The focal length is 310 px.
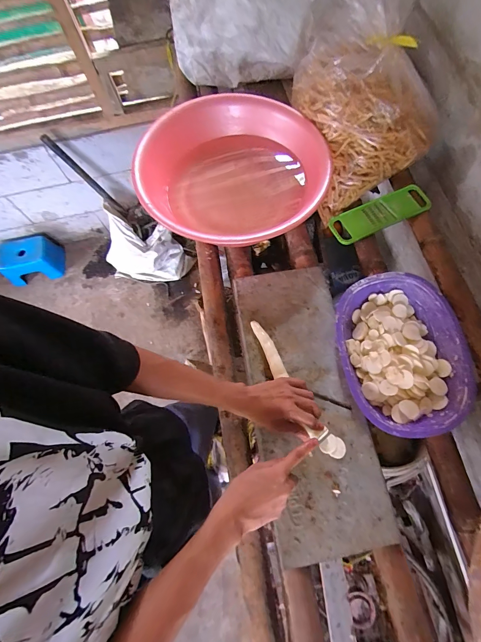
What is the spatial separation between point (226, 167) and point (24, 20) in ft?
3.36

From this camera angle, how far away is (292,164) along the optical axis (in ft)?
2.56

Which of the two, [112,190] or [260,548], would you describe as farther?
[112,190]

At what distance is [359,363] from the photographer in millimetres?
603

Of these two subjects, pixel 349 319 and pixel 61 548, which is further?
pixel 349 319

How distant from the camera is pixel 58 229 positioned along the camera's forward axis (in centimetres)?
175.4

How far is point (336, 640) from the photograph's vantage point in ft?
2.43

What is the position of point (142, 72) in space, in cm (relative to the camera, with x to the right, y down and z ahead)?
(-36.6, -95.1, 122.4)

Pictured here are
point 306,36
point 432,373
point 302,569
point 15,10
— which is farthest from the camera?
point 15,10

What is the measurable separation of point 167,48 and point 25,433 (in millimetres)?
1373

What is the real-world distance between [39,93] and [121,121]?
325 millimetres

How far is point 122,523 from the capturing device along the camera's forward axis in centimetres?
34.7

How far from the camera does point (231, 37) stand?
2.669 feet

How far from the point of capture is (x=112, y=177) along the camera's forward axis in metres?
1.53

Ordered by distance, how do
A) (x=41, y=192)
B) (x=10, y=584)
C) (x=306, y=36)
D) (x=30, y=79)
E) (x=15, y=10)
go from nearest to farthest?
1. (x=10, y=584)
2. (x=306, y=36)
3. (x=15, y=10)
4. (x=30, y=79)
5. (x=41, y=192)

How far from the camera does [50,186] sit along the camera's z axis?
1.49 m

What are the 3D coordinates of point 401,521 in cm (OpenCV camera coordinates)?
(51.3, 63.4, 94.8)

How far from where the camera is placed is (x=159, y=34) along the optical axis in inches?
43.21

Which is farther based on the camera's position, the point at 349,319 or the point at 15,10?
the point at 15,10

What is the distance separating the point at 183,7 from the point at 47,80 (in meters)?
0.76

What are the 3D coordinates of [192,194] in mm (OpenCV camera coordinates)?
(-115, -312, 779)

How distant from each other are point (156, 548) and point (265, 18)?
1.18 m

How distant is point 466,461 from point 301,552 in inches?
29.58
